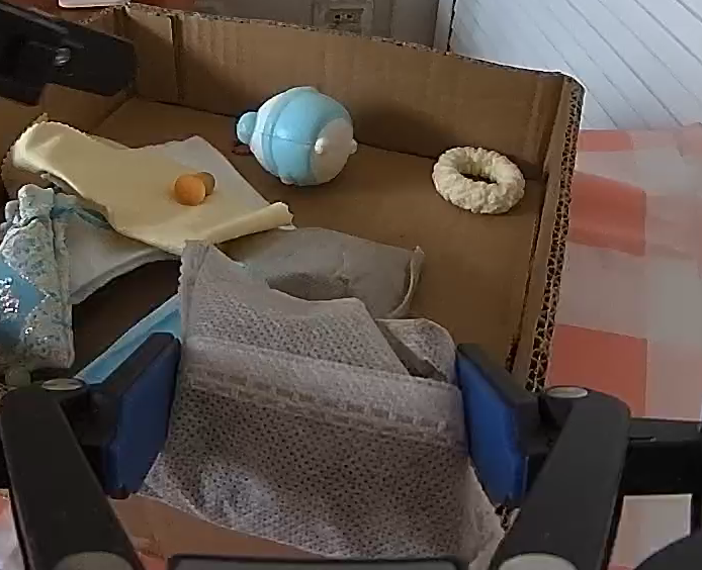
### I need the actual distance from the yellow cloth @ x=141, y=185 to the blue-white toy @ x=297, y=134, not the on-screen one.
74mm

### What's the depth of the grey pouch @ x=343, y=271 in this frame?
280mm

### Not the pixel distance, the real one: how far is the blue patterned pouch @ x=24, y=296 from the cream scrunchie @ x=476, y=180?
221mm

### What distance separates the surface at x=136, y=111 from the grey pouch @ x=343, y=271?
188mm

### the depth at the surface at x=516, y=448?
105mm

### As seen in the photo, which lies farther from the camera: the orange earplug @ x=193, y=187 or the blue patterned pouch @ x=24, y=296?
the orange earplug

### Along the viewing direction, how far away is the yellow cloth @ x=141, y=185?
297mm

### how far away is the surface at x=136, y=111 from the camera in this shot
397mm

